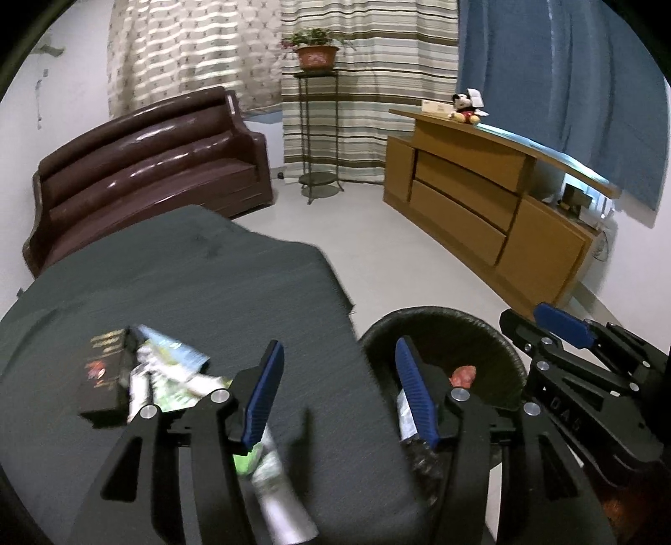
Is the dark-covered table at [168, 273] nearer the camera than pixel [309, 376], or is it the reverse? Pixel [309, 376].
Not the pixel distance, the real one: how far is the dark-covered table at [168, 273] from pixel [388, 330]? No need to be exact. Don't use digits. Thirty centimetres.
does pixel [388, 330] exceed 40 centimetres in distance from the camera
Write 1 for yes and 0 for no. 0
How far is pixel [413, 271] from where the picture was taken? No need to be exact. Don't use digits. One hundred twenty centimetres.
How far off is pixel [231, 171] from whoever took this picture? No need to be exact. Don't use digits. One hundred forty-five centimetres.
